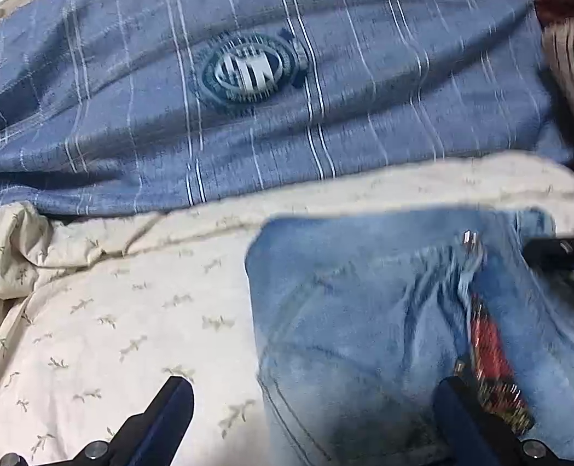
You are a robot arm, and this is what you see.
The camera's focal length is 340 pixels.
1. What's the distance to point (558, 137) from the camera position in mm?
~443 mm
2. Tell me the distance from the viewpoint to the back pocket seen at (357, 405). Use mm.
~116 mm
3. what's the real distance the back pocket seen at (357, 405) to point (558, 137)
Use mm.
~617 mm
4. Say the depth of point (127, 425). Use mm.
~77 mm
5. How far apart, point to point, are point (334, 420) and point (127, 425) in mm?
~78 mm
6. From this vantage point, how far off is point (334, 420) in mm?
~115 mm
7. Depth to point (58, 86), please. Use mm.
~382 mm
8. Between point (85, 101) and point (506, 405), which is nearer the lens?
point (506, 405)
